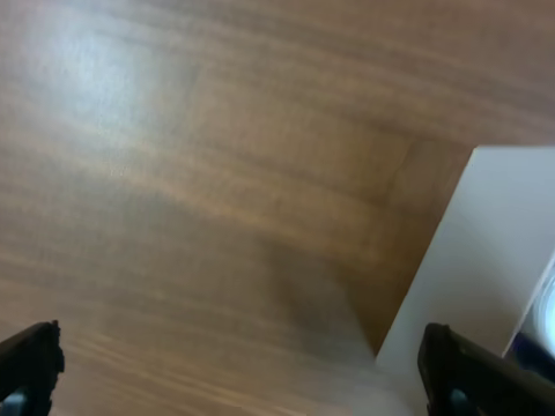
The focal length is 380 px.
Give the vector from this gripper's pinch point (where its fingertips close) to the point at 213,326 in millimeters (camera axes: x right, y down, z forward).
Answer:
(-42, 61, 203)

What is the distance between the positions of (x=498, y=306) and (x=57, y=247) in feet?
0.974

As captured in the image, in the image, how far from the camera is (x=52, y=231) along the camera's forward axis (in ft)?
0.894

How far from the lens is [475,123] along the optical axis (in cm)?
29.3

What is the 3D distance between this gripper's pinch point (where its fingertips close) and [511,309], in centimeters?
17.3

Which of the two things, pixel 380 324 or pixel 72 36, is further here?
pixel 380 324

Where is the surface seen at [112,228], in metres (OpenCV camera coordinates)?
(-0.126, 0.016, 0.277)

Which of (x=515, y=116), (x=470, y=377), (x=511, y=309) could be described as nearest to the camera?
(x=470, y=377)

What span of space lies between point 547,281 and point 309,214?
14.9cm

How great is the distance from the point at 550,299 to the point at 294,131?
0.617 feet

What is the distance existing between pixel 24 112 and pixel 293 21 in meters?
0.205

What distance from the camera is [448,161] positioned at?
0.968 ft

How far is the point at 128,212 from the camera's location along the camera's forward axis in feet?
0.906

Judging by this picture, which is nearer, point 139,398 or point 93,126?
point 93,126

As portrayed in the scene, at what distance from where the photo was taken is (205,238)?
0.285 metres

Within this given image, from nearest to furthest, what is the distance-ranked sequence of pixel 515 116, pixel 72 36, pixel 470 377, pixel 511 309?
pixel 470 377, pixel 511 309, pixel 72 36, pixel 515 116

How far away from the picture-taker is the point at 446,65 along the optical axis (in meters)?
0.284

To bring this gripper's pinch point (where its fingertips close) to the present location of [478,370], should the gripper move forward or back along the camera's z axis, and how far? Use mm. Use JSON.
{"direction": "back", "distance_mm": 18}

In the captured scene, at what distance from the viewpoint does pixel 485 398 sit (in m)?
0.078

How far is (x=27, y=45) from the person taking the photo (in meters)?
0.250

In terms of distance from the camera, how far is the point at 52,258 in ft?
0.904

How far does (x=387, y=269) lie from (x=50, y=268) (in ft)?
0.869

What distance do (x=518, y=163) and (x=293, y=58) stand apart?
0.159 m

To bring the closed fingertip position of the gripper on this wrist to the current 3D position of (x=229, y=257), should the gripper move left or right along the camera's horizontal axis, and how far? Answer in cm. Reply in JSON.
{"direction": "left", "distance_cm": 2.8}

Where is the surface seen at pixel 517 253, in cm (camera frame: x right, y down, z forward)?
(12.8, 2.5, 21.3)

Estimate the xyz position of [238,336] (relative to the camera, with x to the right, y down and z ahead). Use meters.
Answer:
(-0.032, 0.104, 0.301)

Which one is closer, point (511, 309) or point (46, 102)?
point (511, 309)
